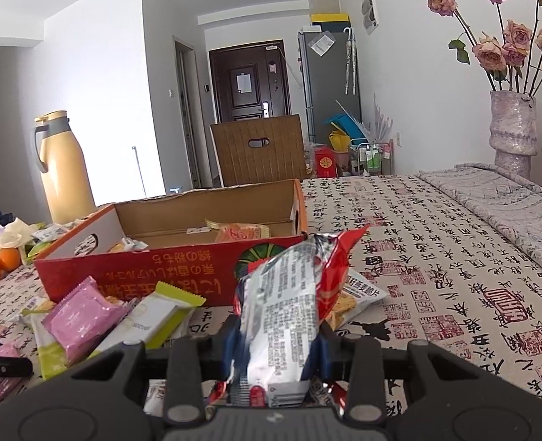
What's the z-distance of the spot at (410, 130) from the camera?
It's roughly 161.6 centimetres from the lens.
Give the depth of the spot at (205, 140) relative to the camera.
Somewhere near 409.7 centimetres.
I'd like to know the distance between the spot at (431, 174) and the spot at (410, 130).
My estimate is 108.5 centimetres.
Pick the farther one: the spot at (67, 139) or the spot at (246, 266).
The spot at (67, 139) is further.
